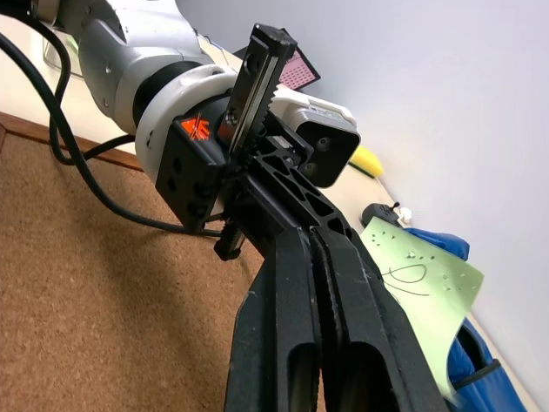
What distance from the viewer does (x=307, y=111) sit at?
17.1cm

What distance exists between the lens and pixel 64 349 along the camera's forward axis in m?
0.17

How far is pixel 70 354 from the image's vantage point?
16.5 centimetres

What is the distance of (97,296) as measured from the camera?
194mm

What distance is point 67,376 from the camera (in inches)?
6.25

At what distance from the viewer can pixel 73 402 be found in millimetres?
154

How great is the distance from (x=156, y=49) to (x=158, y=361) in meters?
0.17

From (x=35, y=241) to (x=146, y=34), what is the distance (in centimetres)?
13.1

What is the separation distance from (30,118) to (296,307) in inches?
11.79

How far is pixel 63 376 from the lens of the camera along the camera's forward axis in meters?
0.16

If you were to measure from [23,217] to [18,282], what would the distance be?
44mm

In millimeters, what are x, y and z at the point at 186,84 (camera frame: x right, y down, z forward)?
(-35, -49, 137)

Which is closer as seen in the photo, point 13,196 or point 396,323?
point 396,323

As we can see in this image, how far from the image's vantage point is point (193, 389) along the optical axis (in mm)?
194

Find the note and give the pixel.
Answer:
(423, 285)

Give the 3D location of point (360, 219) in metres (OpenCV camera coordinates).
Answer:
(0.152, 0.025, 0.606)

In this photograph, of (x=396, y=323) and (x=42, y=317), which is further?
(x=42, y=317)

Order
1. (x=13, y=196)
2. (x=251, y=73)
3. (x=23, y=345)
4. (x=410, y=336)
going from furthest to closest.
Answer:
1. (x=13, y=196)
2. (x=23, y=345)
3. (x=251, y=73)
4. (x=410, y=336)
